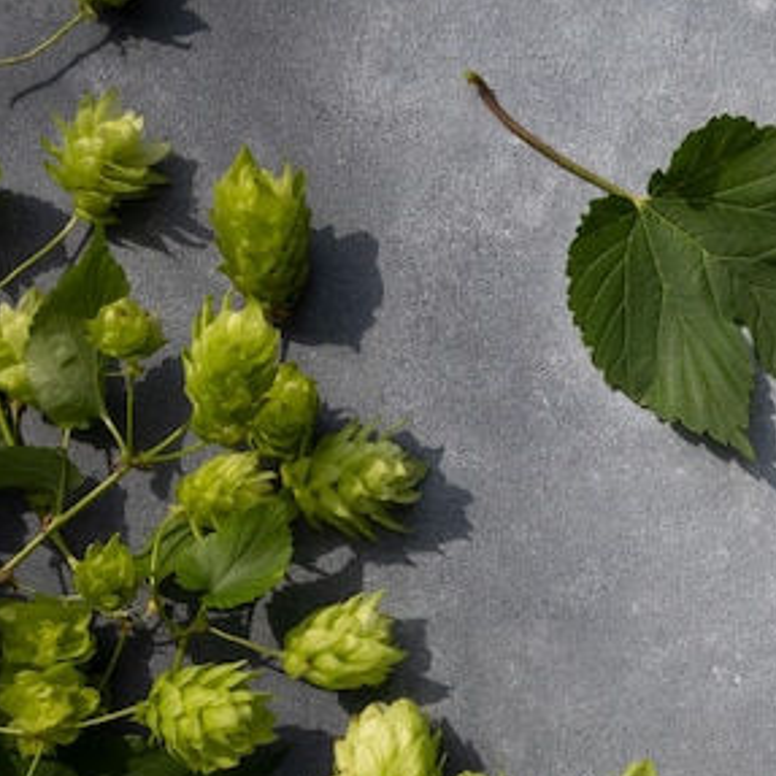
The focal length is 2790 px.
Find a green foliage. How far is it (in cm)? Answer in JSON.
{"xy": [742, 285], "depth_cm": 53.4}
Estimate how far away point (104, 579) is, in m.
0.522
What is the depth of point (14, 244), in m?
0.556
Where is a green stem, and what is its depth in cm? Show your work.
Pixel: (544, 147)
Edge pixels: (466, 82), (636, 204)
Size in pixels = sqrt((636 - 466)^2 + (204 - 82)^2) = 209 px
Actual size ≈ 4.1 cm
Distance = focal length * actual size / size in pixels = 2790 * 4.1 / 209 = 54.7 cm
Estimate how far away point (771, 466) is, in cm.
54.0
